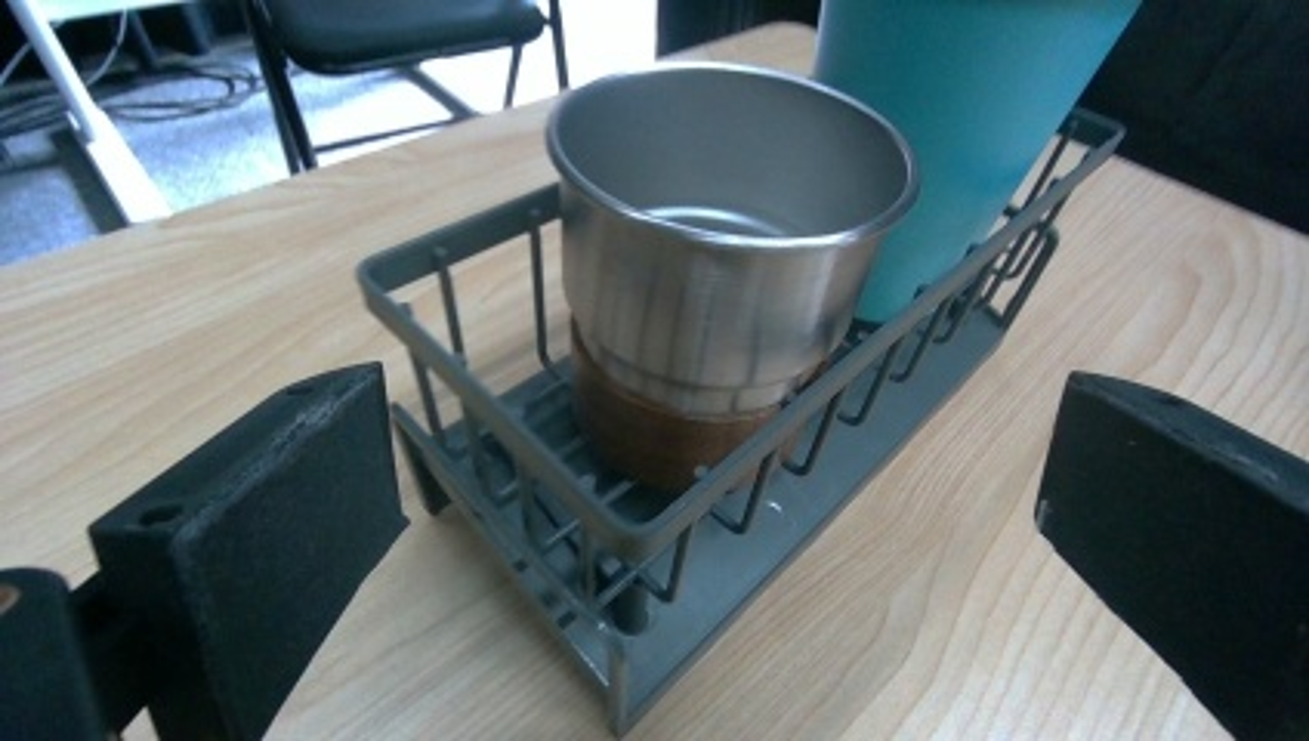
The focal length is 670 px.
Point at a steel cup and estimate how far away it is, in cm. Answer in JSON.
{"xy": [727, 263], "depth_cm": 11.8}
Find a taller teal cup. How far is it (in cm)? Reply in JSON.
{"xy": [964, 125], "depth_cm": 17.2}
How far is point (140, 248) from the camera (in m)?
0.30
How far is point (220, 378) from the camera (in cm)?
25.3
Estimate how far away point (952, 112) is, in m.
0.17
